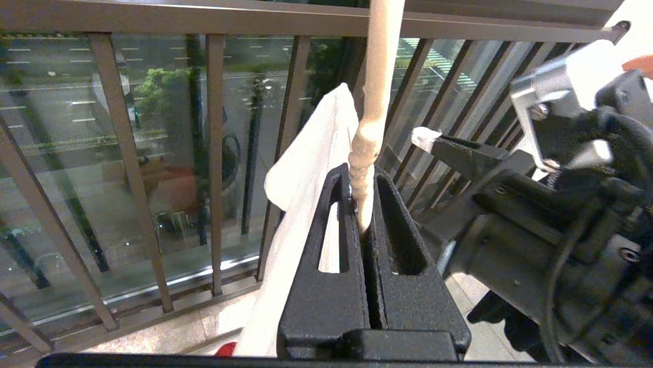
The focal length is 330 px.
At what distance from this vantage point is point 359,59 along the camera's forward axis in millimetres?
557

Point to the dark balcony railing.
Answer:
(128,168)
